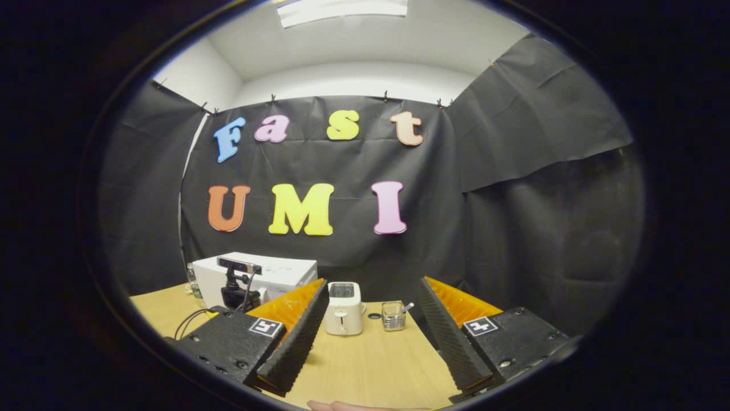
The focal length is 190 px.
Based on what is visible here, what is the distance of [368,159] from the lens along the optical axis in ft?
3.25

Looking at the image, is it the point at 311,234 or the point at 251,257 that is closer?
the point at 251,257

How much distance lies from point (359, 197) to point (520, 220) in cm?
78.3

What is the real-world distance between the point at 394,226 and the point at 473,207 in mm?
443

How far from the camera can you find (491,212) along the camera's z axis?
71.5 cm

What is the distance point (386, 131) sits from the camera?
103.1cm

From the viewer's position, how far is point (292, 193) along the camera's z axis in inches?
36.84

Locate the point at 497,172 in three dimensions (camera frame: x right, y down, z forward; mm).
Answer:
(586, -192, 667)

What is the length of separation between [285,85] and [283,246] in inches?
54.35

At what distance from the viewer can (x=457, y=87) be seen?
117.0cm

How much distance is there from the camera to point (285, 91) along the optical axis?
102.8 centimetres

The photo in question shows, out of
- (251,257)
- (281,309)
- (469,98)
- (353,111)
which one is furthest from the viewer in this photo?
(353,111)

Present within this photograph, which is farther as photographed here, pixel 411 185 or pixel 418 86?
pixel 418 86

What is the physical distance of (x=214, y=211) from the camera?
32.55 inches

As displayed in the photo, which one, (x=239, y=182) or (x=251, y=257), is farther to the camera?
(x=239, y=182)

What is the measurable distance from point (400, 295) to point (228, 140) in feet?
5.02

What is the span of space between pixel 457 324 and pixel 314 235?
35.49 inches

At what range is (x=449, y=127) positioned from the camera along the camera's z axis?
103.5cm

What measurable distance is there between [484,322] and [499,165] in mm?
840

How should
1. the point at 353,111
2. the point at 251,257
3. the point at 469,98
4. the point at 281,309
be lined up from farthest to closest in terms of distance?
the point at 353,111, the point at 469,98, the point at 251,257, the point at 281,309

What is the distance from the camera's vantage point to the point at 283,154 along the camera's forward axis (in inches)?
37.69

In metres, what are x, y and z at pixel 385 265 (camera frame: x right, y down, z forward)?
(0.093, 0.325, 0.899)

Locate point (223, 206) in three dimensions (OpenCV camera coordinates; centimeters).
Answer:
(-85.8, -2.1, 84.8)
